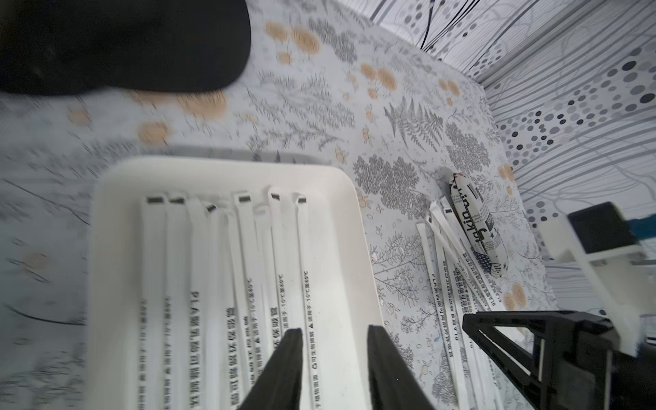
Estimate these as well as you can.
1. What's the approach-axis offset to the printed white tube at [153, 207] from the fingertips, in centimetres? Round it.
9
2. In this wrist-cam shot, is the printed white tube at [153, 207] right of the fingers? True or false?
False.
